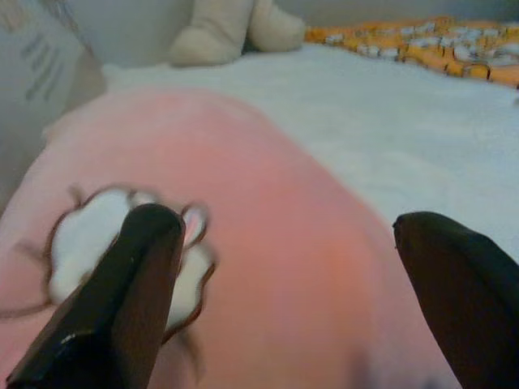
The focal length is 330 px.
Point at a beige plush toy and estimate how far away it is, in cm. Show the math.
Pixel: (213, 40)
Endpoints: (181, 33), (304, 33)
Size in the image = 304 - 181 = 123 px
Real size: about 40.8 cm
Depth = focal length * real size / size in the image = 330 * 40.8 / 123 = 109.5 cm
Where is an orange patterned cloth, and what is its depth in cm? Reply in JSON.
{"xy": [460, 49], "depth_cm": 99.2}
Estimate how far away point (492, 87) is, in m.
0.731
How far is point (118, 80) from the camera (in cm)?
93.6
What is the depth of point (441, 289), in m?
0.081
